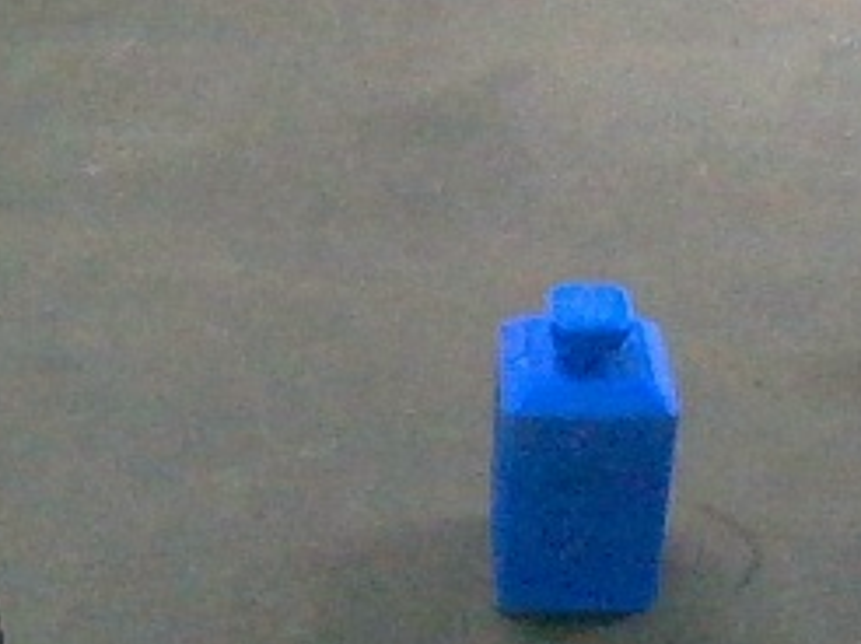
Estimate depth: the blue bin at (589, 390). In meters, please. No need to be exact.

Close to 0.37 meters.

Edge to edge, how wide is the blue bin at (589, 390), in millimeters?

Around 47 millimeters, I'd say.

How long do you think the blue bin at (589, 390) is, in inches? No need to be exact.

around 4 inches

